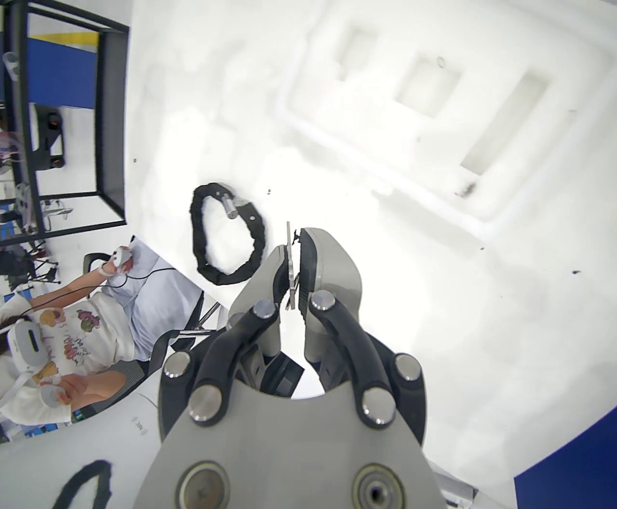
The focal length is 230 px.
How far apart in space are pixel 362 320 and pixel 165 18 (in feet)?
2.180

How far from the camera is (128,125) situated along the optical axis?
0.545 metres

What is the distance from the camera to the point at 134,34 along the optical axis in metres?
0.459

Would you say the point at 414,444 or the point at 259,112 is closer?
the point at 414,444

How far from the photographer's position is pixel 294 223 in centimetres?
38.5

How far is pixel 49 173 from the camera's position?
263.1 centimetres

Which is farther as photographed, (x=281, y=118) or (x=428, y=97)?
(x=281, y=118)

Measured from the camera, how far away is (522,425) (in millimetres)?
273

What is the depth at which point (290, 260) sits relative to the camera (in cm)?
11.7

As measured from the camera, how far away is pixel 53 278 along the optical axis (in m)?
3.242

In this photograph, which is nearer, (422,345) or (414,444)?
(414,444)

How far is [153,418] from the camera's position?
407 mm

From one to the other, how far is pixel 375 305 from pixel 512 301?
16.6 cm

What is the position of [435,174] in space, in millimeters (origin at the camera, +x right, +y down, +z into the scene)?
(144, -76, 239)

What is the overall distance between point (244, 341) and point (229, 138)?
16.37 inches

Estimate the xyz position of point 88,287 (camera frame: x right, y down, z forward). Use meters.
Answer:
(-0.793, 0.155, 0.833)

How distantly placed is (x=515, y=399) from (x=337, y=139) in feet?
1.339
